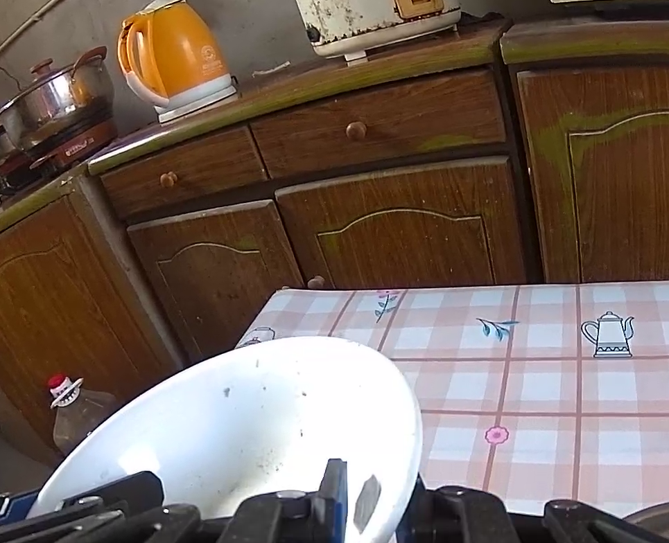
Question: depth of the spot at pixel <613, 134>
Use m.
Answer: about 0.560 metres

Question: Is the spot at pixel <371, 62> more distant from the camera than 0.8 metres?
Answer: no

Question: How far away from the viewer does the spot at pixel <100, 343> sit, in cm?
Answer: about 104.8 centimetres

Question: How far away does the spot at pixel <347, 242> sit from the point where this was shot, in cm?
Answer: about 81.8 centimetres

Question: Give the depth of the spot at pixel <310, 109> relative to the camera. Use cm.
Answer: about 71.8 centimetres

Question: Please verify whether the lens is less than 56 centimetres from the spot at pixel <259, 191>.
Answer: no

